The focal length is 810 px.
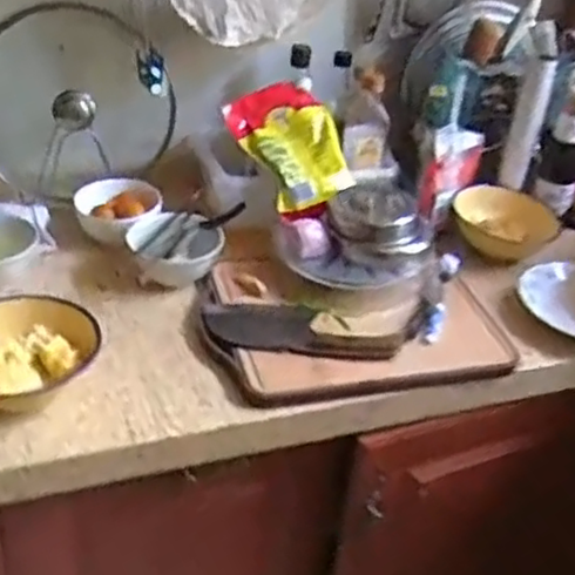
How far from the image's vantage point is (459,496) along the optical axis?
1255mm

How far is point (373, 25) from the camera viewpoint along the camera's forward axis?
4.217 feet

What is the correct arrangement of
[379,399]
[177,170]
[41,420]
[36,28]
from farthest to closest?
1. [177,170]
2. [36,28]
3. [379,399]
4. [41,420]

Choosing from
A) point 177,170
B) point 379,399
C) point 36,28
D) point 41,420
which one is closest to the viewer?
point 41,420

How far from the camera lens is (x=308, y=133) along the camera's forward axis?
1.193 meters

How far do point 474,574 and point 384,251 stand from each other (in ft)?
1.832

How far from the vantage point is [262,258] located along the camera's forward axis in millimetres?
1153

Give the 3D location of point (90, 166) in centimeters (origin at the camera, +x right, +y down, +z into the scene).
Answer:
(-30.2, -18.7, 123.4)

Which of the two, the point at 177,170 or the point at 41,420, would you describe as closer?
the point at 41,420

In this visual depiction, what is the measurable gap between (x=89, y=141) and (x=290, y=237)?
1.143 ft

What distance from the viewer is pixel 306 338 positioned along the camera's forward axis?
1.022 meters

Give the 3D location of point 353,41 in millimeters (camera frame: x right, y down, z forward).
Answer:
(109, -406, 1305)

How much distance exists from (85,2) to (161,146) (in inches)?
9.39

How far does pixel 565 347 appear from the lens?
1077 millimetres

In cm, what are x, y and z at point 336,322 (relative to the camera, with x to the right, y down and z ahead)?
(6.4, 4.5, 106.4)

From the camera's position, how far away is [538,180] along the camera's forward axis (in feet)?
4.171

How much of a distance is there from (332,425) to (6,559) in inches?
16.47

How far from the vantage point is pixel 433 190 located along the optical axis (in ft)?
3.966

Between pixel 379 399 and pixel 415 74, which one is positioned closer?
pixel 379 399

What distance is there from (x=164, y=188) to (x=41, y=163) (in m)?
0.191

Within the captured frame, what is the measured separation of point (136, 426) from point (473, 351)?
0.440 meters

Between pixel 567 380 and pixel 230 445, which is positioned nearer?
pixel 230 445

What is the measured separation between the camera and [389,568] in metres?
1.300
